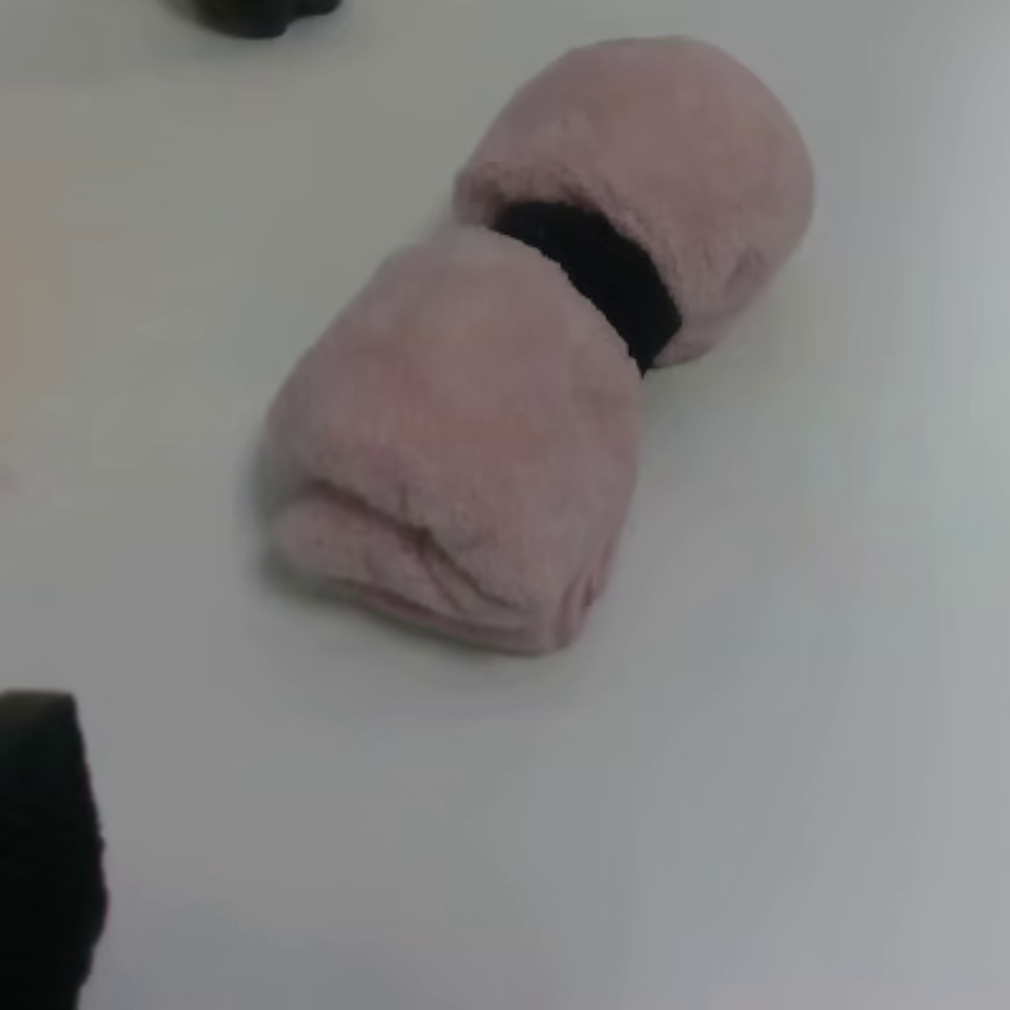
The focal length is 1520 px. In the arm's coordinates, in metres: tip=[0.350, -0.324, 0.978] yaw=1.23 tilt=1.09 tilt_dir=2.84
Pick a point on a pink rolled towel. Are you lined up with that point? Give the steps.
Pink rolled towel: pixel (539, 342)
Where the gripper would land if it went straight down: below the picture
Offset right in the picture ≈ -0.059 m
Offset up in the picture ≈ 0.197 m
Picture right, in the arm's axes = (cos(yaw), sin(yaw)) = (cos(1.23), sin(1.23)) = (0.334, 0.942)
Picture up, in the arm's axes = (-sin(yaw), cos(yaw)) = (-0.942, 0.334)
Move = offset right * picture right + offset up * picture up = -0.059 * (0.334, 0.942) + 0.197 * (-0.942, 0.334) = (-0.205, 0.010) m
Target = tip + move = (0.350, -0.324) + (-0.205, 0.010) = (0.145, -0.314) m
Distance to move = sqrt((-0.205)^2 + 0.010^2) = 0.205 m
Lined up (within 0.02 m)? 0.205 >= 0.02, so no
